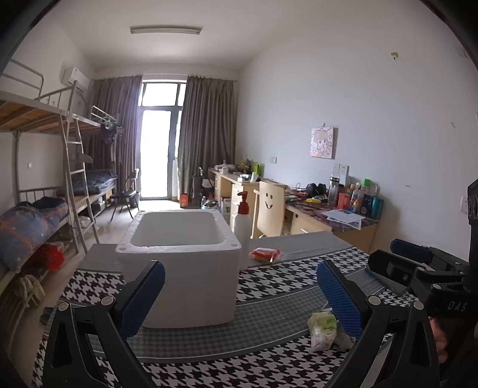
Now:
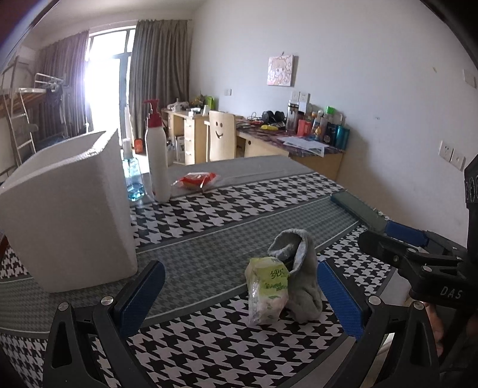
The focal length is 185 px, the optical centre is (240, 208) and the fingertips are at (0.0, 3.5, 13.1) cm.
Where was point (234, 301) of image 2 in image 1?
[301, 339]
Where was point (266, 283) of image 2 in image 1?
[324, 326]
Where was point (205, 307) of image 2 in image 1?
[283, 342]
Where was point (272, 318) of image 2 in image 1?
[327, 346]
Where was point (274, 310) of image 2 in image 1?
[329, 340]
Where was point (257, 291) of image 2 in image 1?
[319, 330]
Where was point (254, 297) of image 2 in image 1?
[317, 334]
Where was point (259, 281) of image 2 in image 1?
[320, 325]
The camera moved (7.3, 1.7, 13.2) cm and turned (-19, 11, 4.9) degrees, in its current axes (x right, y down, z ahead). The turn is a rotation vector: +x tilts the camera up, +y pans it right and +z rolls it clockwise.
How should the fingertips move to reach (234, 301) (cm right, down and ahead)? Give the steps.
In image 1: (301, 339)
Lens distortion: too large to triangulate
Depth ≈ 19.3 cm
Right of the camera ≈ -0.6 cm
Down from the camera ≈ 10.8 cm
From the fingertips = (right, down, depth) - fingertips = (-0.6, 10.8, 19.3) - (0.0, 3.5, 13.1) = (-0.6, 7.3, 6.2) cm
Between the fingers? no
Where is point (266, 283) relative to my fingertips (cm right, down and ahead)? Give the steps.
In image 1: (324, 326)
Lens distortion: too large to triangulate
Depth ≈ 18.0 cm
Right of the camera ≈ 2.7 cm
Down from the camera ≈ 7.9 cm
From the fingertips = (right, down, depth) - fingertips = (2.7, 7.9, 18.0) - (0.0, 3.5, 13.1) = (2.7, 4.4, 4.9) cm
Between the fingers? no
